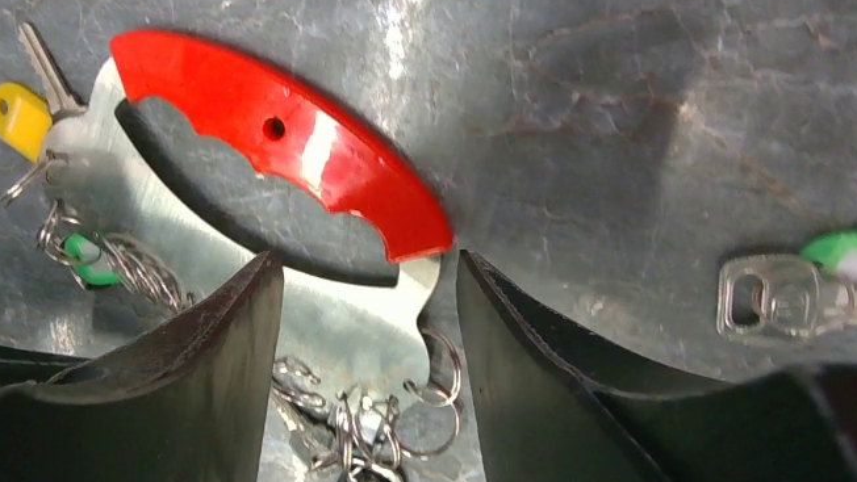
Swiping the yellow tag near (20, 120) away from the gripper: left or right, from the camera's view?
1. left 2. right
1.
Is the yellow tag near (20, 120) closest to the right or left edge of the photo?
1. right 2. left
2.
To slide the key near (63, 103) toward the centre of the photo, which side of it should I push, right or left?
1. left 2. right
1.
